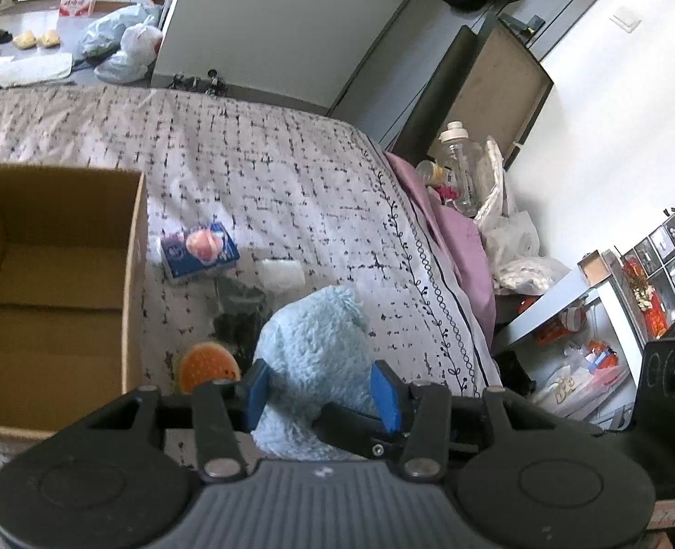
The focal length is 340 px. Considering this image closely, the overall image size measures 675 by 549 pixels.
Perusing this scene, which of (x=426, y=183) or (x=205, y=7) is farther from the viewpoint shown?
(x=205, y=7)

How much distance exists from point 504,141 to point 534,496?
104.1 cm

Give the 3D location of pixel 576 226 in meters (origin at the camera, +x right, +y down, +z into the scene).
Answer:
(0.649, -0.136, 0.749)

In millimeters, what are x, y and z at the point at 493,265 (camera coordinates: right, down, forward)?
(324, -20, 653)

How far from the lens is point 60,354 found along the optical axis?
7.83 inches

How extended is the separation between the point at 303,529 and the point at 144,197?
0.26 metres

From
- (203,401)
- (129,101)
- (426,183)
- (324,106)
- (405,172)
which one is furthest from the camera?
(324,106)

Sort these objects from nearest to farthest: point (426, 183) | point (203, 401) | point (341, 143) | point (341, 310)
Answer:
point (203, 401) < point (341, 310) < point (341, 143) < point (426, 183)

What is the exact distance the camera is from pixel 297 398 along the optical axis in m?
0.14

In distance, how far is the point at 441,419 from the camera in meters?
0.08

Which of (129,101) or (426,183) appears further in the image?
(426,183)

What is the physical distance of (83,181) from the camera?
207 millimetres

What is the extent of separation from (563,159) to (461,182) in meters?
0.36

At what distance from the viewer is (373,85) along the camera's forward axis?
141.8cm

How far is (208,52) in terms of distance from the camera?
3.832 feet

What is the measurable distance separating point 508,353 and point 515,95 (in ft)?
2.37

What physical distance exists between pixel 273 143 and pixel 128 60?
1.17m

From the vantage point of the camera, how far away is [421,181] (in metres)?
0.65

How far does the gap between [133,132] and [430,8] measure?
137.1cm

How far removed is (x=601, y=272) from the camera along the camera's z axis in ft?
1.18

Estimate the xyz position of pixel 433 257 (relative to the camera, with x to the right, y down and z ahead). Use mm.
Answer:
(154, -28, 529)

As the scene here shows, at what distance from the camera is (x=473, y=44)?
23.66 inches

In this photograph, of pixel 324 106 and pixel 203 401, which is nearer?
pixel 203 401
